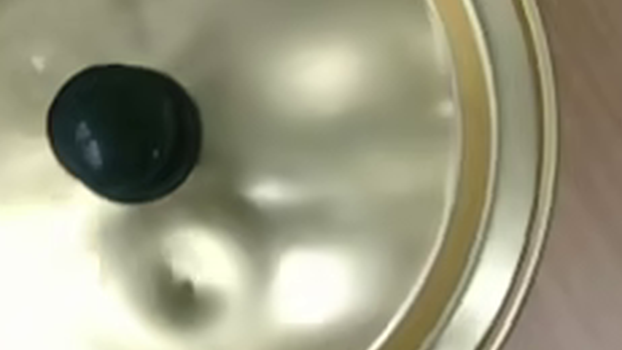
What's the black knob's width, in cm?
3.0

